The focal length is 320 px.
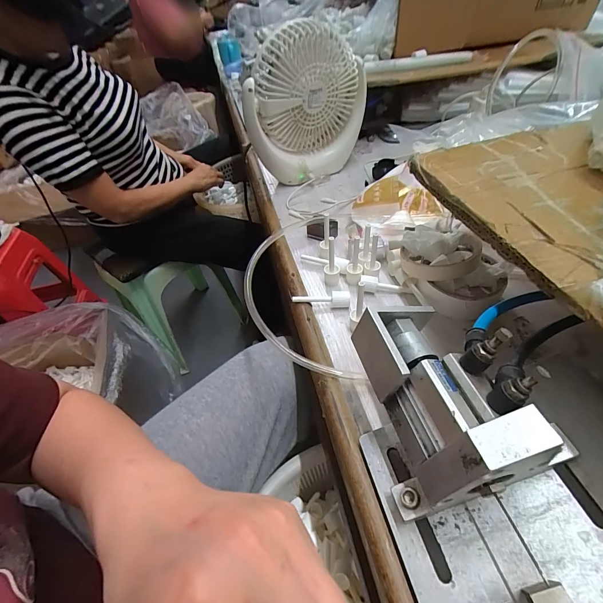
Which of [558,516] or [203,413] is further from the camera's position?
[203,413]

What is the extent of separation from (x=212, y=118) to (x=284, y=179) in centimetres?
191.8

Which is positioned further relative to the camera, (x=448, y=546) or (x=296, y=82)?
(x=296, y=82)

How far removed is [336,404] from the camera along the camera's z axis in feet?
0.921

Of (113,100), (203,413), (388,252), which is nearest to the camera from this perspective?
(203,413)

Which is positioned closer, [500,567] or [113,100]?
[500,567]

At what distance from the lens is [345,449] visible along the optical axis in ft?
0.841

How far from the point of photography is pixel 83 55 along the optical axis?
66.7 centimetres

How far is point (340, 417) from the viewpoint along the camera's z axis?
0.273m

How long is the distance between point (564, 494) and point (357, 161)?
0.576 metres

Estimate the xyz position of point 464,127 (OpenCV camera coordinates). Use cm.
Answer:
(25.7, -27.3, 51.0)

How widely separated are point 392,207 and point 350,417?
29.7 cm

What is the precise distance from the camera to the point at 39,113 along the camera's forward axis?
22.42 inches

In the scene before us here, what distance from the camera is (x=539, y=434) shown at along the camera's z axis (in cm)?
15.5

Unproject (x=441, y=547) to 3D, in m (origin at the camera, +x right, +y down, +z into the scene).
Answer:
(0.085, 0.149, 0.197)

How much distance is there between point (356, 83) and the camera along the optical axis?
0.516 meters

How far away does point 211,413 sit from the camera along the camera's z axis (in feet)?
1.206

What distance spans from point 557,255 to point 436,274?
0.134m

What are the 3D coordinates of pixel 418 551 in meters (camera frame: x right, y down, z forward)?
(0.072, 0.154, 0.200)

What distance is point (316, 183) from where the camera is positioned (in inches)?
22.41

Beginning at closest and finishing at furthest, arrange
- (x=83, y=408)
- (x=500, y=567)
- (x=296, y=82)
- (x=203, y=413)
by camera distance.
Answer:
(x=500, y=567), (x=83, y=408), (x=203, y=413), (x=296, y=82)

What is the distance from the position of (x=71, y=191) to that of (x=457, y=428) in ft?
2.613

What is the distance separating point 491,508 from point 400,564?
2.63 inches
